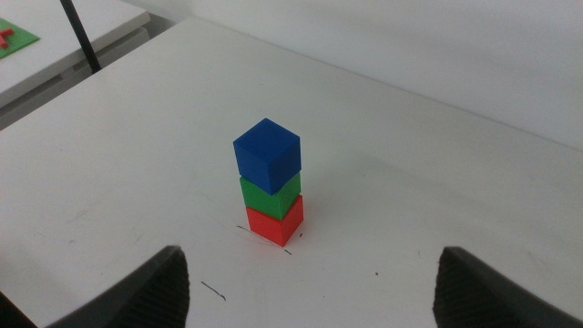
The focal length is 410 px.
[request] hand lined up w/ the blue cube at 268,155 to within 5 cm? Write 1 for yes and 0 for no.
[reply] 0
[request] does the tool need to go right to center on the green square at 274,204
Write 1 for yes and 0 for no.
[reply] 0
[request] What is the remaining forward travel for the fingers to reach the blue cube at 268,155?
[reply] ~0.283 m
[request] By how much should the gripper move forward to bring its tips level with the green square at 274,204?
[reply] ~0.315 m
